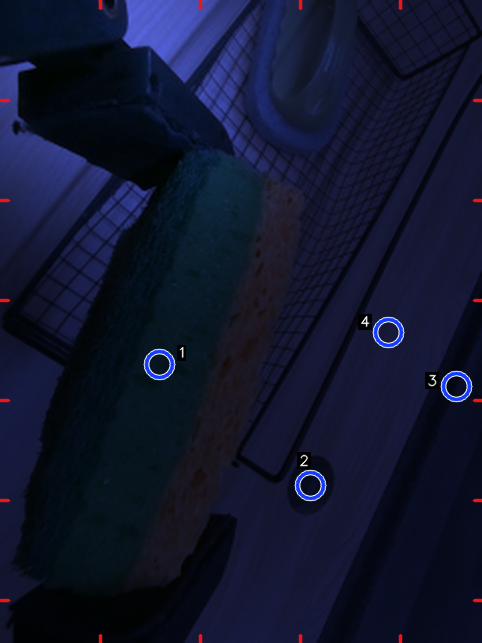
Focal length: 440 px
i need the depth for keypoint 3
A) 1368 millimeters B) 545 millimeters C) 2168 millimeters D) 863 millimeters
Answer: A)
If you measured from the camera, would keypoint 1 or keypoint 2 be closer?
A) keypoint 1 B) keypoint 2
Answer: A)
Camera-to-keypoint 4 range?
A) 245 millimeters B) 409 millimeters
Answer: B)
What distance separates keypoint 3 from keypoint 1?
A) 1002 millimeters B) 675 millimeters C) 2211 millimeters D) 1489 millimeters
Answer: D)
